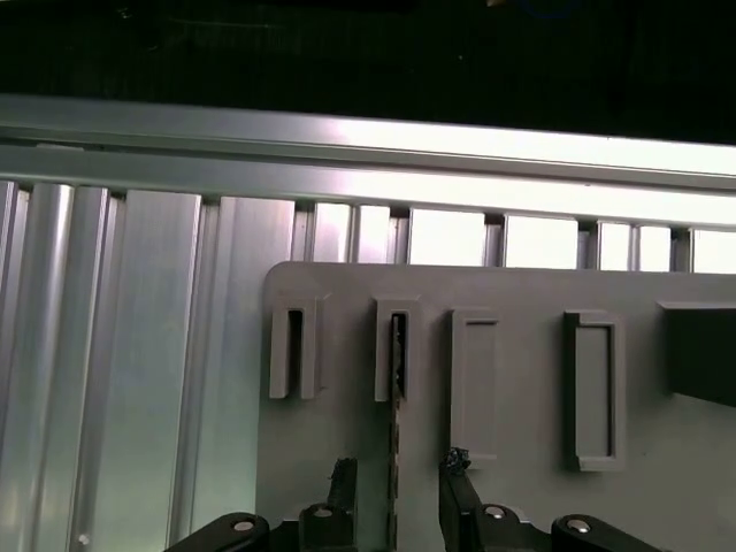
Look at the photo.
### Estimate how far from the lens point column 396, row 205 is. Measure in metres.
0.191 metres

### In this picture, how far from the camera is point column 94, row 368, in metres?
0.185 metres

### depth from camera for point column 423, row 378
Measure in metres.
0.179 metres

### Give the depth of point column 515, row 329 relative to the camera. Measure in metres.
0.181 metres

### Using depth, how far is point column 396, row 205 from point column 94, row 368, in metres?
0.141 metres

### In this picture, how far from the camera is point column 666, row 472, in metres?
0.179 metres

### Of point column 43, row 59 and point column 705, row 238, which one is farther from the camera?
Point column 43, row 59

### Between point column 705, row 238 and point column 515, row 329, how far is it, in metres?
0.093 metres

